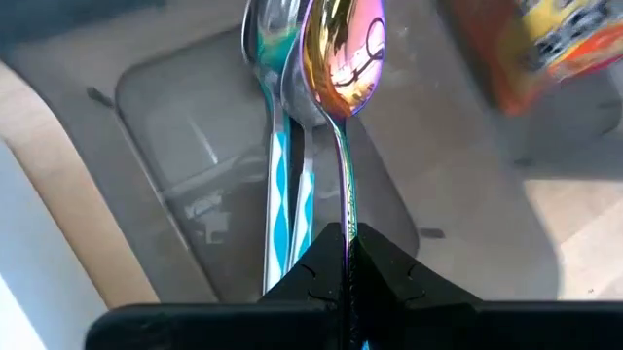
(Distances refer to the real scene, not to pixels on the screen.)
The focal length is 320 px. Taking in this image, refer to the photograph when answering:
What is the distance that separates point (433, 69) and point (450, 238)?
0.365ft

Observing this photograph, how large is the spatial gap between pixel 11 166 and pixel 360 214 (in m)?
0.176

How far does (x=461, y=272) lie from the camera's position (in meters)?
0.200

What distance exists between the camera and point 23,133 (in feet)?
0.505

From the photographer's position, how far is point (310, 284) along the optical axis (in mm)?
64

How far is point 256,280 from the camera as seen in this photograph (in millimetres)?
171

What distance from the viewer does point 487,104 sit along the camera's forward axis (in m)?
0.214

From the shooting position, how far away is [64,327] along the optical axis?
0.113 meters

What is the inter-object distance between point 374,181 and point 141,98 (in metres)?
0.138

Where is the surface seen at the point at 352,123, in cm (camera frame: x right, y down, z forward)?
(2.4, -3.3, 19.2)

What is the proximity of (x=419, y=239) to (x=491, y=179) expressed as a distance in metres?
0.067

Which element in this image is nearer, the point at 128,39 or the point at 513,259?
the point at 128,39

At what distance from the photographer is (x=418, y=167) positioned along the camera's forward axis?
0.199 m

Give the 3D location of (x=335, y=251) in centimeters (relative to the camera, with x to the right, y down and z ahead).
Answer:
(0.5, 1.9, 8.1)

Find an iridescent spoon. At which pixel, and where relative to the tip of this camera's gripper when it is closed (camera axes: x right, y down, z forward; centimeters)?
(341,58), offset (-0.1, -6.0, -0.1)

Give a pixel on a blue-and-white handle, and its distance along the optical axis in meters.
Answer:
(277, 185), 0.156 meters

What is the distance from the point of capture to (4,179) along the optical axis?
0.436 ft

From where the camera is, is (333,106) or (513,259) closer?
(333,106)

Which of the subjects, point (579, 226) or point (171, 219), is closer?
point (171, 219)
